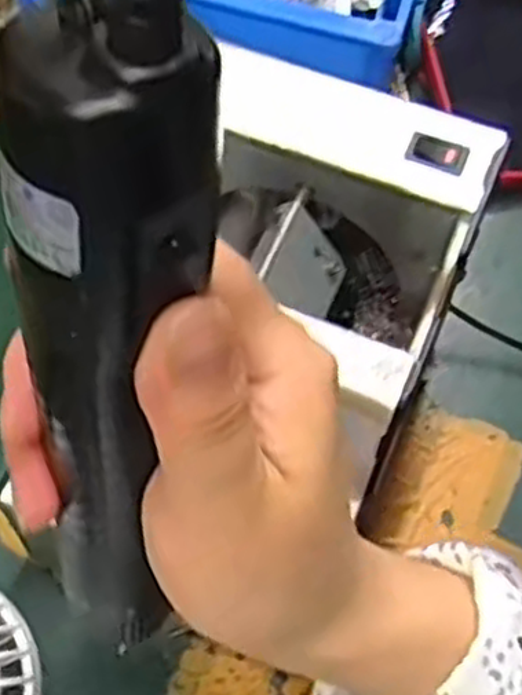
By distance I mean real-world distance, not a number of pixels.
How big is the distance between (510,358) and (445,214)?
0.494 ft

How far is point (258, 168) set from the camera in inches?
13.83

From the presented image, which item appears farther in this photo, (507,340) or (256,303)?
(507,340)

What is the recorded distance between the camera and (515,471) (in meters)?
0.442

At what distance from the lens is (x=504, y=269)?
1.629 feet

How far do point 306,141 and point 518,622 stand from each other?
0.577 ft

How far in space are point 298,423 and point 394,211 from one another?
0.504ft

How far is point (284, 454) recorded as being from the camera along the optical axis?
21.1 centimetres

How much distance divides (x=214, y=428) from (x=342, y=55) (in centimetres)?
32.6

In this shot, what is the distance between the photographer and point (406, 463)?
0.443m

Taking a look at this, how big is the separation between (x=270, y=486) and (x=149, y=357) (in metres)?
0.045

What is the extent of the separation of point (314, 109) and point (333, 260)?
0.055 meters

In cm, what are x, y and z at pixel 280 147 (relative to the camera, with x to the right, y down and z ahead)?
(0.7, -7.1, 34.2)

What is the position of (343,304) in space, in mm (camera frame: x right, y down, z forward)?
(32, -16, 368)

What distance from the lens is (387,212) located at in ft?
1.144

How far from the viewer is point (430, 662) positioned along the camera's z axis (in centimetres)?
26.2

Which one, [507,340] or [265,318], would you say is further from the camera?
[507,340]

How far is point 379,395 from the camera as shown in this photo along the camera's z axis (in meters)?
0.298

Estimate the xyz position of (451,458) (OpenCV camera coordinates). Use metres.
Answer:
(0.088, 0.052, 0.444)

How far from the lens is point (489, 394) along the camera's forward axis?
464 mm
